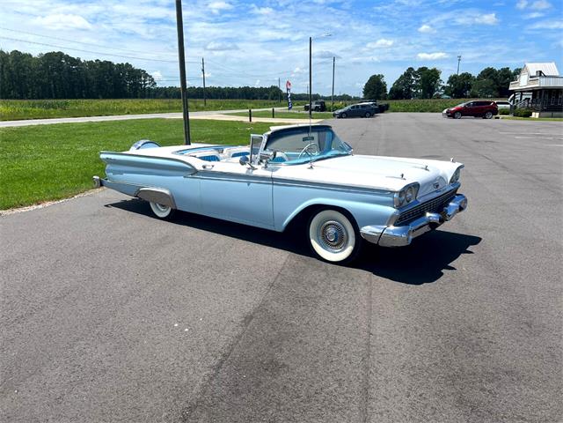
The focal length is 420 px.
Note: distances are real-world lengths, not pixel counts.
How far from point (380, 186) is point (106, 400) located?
2736 millimetres

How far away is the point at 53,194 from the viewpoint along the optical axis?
7371 mm

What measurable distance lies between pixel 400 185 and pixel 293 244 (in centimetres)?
165

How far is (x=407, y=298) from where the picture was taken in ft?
11.8

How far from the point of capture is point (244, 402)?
2369 millimetres

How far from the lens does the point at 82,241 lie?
5059 mm

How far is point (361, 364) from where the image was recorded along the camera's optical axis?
270cm

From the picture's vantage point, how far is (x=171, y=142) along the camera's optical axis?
15.3 meters

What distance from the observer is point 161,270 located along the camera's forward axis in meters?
4.23

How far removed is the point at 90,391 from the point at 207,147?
184 inches

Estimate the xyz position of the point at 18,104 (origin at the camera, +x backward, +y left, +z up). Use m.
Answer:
(-43.19, 27.38, 11.11)

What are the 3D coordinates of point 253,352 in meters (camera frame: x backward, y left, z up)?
(-2.85, 0.19, -0.96)

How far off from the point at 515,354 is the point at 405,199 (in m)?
1.59

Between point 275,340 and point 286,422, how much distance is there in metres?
0.79

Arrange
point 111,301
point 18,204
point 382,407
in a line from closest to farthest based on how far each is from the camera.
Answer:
point 382,407, point 111,301, point 18,204

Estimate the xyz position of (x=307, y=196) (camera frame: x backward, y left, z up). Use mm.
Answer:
(-4297, -268, 159)

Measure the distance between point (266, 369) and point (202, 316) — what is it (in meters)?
0.86

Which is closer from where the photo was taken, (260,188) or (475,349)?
(475,349)

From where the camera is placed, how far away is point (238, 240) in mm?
5168

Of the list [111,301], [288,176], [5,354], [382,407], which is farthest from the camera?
[288,176]

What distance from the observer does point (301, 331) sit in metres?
3.10

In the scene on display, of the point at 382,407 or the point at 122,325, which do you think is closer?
the point at 382,407

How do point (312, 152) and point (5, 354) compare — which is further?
point (312, 152)
